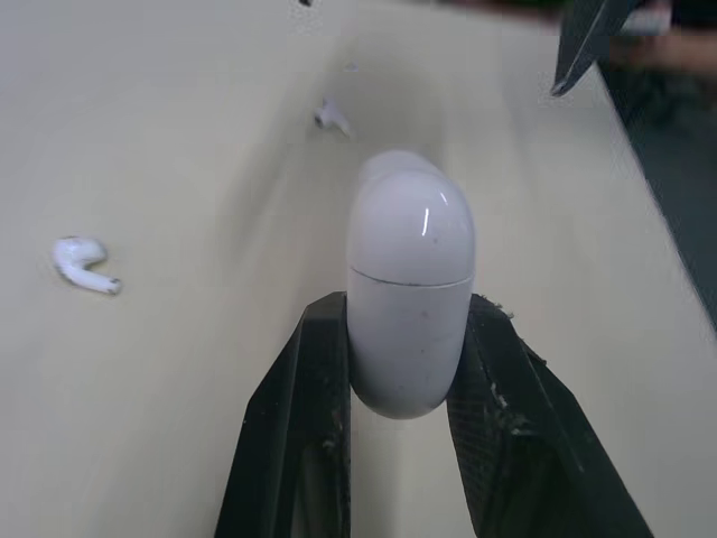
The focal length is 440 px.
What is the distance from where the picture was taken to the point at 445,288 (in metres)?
0.065

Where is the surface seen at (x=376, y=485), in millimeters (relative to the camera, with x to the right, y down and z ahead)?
(5, 61, 124)

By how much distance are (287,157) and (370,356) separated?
193 millimetres

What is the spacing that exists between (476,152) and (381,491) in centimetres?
21.1

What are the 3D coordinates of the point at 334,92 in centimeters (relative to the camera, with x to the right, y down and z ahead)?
(-1.7, -12.0, 29.8)

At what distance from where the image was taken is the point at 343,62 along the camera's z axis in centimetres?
33.1

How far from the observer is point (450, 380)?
0.239 feet

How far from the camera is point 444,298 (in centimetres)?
6.6

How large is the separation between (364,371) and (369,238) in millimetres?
22

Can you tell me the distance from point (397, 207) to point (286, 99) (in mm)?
248

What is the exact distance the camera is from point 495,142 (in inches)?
11.12

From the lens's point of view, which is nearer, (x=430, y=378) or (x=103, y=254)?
(x=430, y=378)

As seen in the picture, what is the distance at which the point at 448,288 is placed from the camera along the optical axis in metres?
0.065

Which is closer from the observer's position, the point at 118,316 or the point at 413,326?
the point at 413,326

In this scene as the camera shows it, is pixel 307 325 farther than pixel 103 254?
No

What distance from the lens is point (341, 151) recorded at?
25.3 centimetres

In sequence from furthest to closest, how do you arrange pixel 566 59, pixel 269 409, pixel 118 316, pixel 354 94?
pixel 354 94
pixel 118 316
pixel 566 59
pixel 269 409

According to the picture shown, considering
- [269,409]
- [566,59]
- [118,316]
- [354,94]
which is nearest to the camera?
[269,409]

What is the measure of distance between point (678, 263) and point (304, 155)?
8.24 inches

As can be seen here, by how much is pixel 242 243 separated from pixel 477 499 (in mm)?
154

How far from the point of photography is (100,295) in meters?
0.169

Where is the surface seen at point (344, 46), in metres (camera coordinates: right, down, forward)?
(-0.012, -0.179, 0.353)

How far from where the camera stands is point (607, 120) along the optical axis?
0.327m
